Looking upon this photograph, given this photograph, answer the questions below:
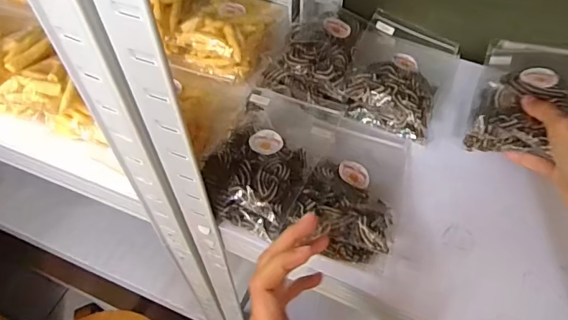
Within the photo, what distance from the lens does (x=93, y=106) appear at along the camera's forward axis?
0.307 meters

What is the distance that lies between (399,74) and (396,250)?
176mm

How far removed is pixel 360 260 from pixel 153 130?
19.7 centimetres

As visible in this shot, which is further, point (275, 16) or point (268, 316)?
point (275, 16)

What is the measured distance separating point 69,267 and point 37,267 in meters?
0.181

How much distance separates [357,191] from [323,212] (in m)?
0.041

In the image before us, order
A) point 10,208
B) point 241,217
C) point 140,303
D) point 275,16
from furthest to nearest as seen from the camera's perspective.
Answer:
point 140,303 > point 10,208 > point 275,16 > point 241,217

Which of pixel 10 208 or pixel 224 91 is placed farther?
pixel 10 208

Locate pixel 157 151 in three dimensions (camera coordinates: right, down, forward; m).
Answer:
(-0.090, -0.006, 0.323)

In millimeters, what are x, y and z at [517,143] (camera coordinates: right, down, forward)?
(208, -14, 404)

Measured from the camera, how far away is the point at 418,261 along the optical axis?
37.8 centimetres

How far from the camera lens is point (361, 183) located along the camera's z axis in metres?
0.396

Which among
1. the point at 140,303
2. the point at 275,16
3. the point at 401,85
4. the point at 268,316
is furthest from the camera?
the point at 140,303

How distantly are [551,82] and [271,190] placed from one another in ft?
0.867

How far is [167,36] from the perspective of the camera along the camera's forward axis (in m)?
0.489

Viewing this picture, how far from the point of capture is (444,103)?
1.578 ft

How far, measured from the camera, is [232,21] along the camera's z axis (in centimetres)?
47.9

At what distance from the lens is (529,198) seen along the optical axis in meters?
0.409

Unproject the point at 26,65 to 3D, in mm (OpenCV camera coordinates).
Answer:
(-253, -93, 447)

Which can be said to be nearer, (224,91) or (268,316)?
(268,316)

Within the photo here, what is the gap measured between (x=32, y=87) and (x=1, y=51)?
0.208ft

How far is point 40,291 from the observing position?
1.325 m

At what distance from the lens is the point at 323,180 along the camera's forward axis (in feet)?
1.266
